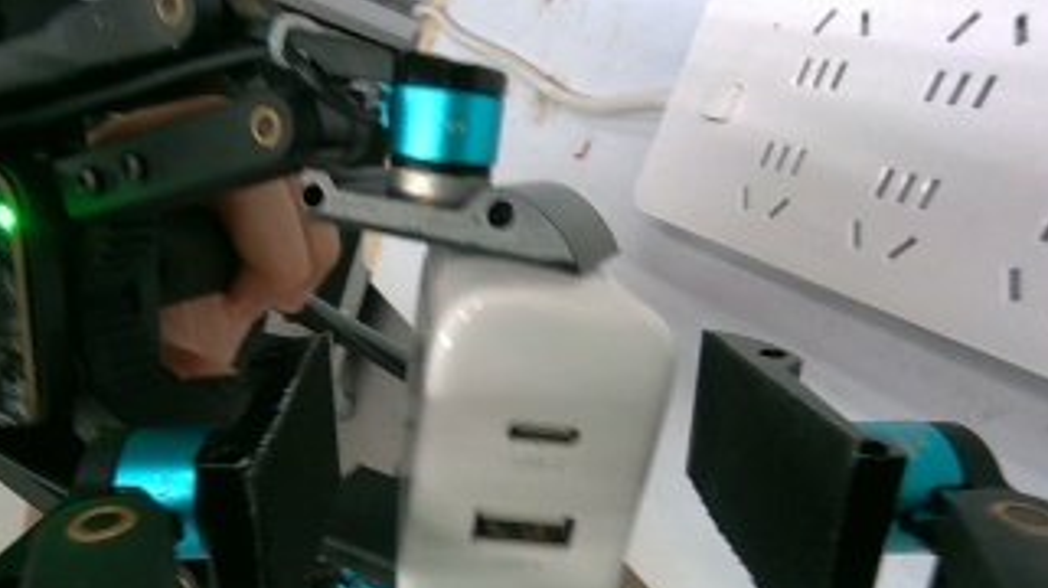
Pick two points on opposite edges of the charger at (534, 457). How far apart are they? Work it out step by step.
Real size: about 2.4 cm
Edge pixels: (409, 442), (645, 472)
Size in the image = sqrt((645 - 409)^2 + (472 - 442)^2) = 238 px
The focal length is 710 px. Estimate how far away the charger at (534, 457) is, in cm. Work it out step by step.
Depth = focal length * real size / size in the image = 710 * 2.4 / 238 = 7.2 cm
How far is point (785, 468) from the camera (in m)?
0.10
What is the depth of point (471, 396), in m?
0.07
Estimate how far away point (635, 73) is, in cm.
32.2
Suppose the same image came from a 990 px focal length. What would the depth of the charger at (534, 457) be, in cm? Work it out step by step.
Depth = focal length * real size / size in the image = 990 * 2.4 / 238 = 10.0 cm
